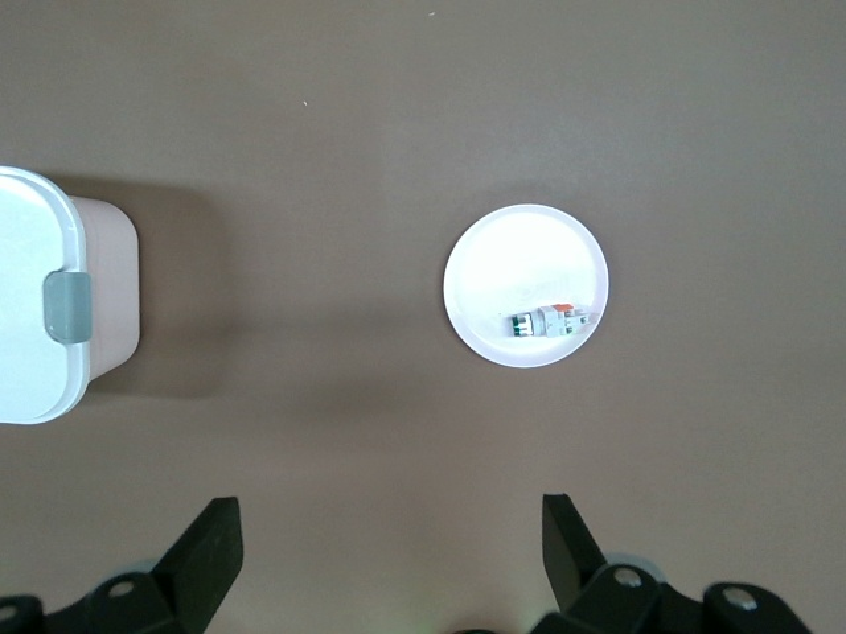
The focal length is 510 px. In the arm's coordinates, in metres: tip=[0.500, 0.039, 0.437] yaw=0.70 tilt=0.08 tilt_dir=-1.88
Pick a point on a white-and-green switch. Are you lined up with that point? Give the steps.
White-and-green switch: at (545, 321)
Where the gripper would land: (438, 310)
Gap right in the picture ≈ 0.119 m
Gap up in the picture ≈ -0.008 m
Picture right, in the arm's axes = (cos(yaw), sin(yaw)) = (cos(0.70), sin(0.70)) = (0.765, 0.644)
Picture up, in the arm's axes = (-sin(yaw), cos(yaw)) = (-0.644, 0.765)
Move = gap right * picture right + gap up * picture up = 0.119 * (0.765, 0.644) + (-0.008) * (-0.644, 0.765) = (0.096, 0.071) m
New position = tip + move = (0.500, 0.039) + (0.096, 0.071) = (0.596, 0.110) m
Length of the move = sqrt(0.096^2 + 0.071^2) = 0.119 m
Lined up (within 0.02 m)? 0.119 >= 0.02, so no
